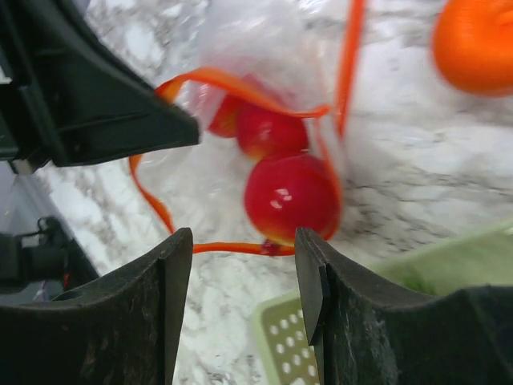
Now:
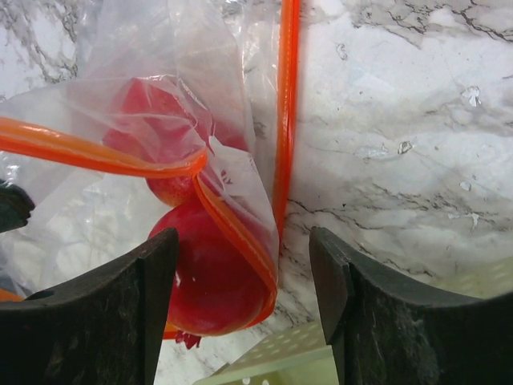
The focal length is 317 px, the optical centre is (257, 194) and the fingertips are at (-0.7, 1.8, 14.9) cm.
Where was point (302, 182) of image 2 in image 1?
[353, 163]
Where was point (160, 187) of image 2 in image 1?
[252, 141]
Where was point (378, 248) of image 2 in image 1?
[413, 217]
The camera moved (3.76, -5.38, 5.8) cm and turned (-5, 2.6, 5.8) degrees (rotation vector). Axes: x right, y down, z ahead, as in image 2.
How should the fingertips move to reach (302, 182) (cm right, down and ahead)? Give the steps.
In image 1: (353, 163)
Lens distortion: small
With the camera's turn undone = (353, 163) rotated by (5, -2.6, -5.8) degrees = (334, 126)
Disparity in y = 126 − 182 = -56 px
Pixels from centre = 126 − 194 = -68 px
Depth = (focal length × move down − pixels from centre × move ahead) ÷ disparity = (317 × (-5.38) − (-68) × 5.8) ÷ (-56) = (-1705.46 − (-394.4)) ÷ (-56) = -1311.06 ÷ (-56) = 23.4 cm
Right of the camera = (x − centre x) × depth ÷ focal length = (302 − 257) × 23.4 ÷ 317 = 3.3 cm
Down from the camera = (y − centre y) × depth ÷ focal length = (182 − 194) × 23.4 ÷ 317 = -0.9 cm
Offset = (right, down, depth) − fingertips = (3.3, -0.9, 23.4) − (-0.7, 1.8, 14.9) = (4.0, -2.7, 8.5) cm
Between the fingers? no
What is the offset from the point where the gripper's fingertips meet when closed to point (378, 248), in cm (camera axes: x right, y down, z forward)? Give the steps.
In image 1: (413, 217)
Lens distortion: small
With the camera's turn undone = (413, 217) rotated by (5, -2.6, -5.8) degrees = (396, 174)
Disparity in y = 174 − 248 = -74 px
Pixels from centre = 174 − 194 = -20 px
Depth = (focal length × move down − pixels from centre × move ahead) ÷ disparity = (317 × (-5.38) − (-20) × 5.8) ÷ (-74) = (-1705.46 − (-116)) ÷ (-74) = -1589.46 ÷ (-74) = 21.5 cm
Right of the camera = (x − centre x) × depth ÷ focal length = (378 − 257) × 21.5 ÷ 317 = 8.2 cm
Down from the camera = (y − centre y) × depth ÷ focal length = (248 − 194) × 21.5 ÷ 317 = 3.7 cm
Offset = (right, down, depth) − fingertips = (8.2, 3.7, 21.5) − (-0.7, 1.8, 14.9) = (8.9, 1.9, 6.6) cm
Between the fingers? no
